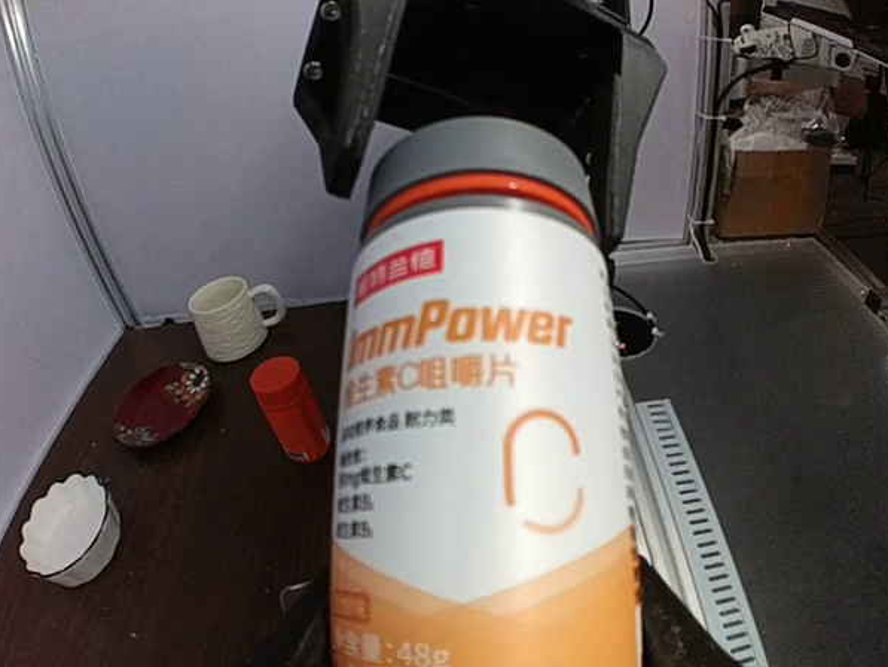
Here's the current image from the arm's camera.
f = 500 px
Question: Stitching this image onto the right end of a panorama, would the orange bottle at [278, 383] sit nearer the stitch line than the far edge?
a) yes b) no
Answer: a)

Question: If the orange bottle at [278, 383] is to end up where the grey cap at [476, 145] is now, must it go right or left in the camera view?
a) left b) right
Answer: b)

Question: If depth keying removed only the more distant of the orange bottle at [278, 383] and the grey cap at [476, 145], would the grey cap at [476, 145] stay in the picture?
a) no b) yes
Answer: b)

